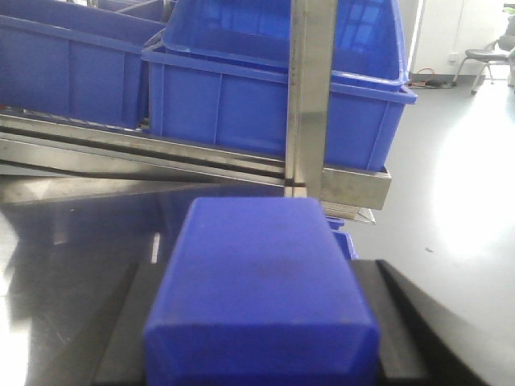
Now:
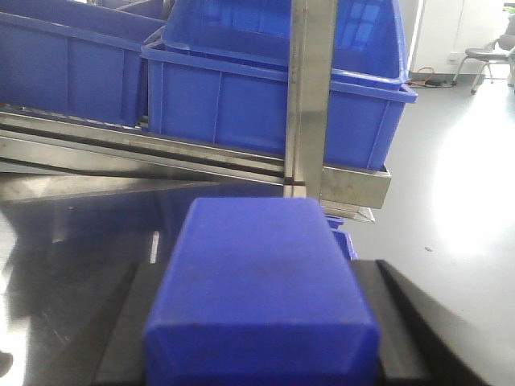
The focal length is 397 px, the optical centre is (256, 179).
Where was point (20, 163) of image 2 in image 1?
[21, 165]
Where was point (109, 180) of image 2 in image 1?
[110, 182]
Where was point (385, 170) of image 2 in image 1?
[385, 171]
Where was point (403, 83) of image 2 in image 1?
[403, 84]
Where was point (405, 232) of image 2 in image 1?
[406, 232]
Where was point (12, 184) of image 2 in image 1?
[14, 186]
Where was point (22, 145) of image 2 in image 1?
[23, 147]
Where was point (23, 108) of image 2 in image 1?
[24, 110]
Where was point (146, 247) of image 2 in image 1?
[147, 248]
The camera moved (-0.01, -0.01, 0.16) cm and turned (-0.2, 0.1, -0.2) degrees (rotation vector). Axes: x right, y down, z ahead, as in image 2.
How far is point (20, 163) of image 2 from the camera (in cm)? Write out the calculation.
Same point in image 1: (21, 165)
Lens distortion: small
Corrected for the turn = (21, 165) rotated by (0.2, -0.1, 0.2) degrees = (20, 163)
Parallax in x = 20 - 20 = 0 px, too small to triangulate
Depth by eye: about 69.8 cm
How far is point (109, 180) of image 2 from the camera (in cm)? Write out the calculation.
Same point in image 1: (110, 182)
Lens distortion: small
Corrected for the turn = (110, 182) rotated by (0.2, -0.1, 0.2) degrees = (109, 180)
Parallax in x = 109 - 109 = 0 px, too small to triangulate
Depth by eye: about 68.0 cm
